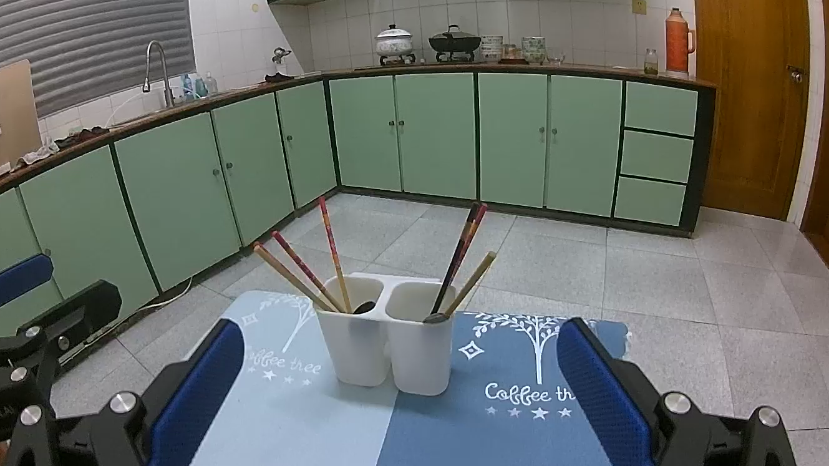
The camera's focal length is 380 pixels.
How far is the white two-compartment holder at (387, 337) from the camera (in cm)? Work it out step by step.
Actual size ~ 14.3 cm
Opposite edges: (320, 327), (451, 339)
Size in the image = sqrt((451 - 320)**2 + (339 - 327)**2) = 132 px
Depth = focal length * actual size / size in the image = 380 * 14.3 / 132 = 41.2 cm
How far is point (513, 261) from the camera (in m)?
1.612
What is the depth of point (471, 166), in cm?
203.1
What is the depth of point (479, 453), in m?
0.339
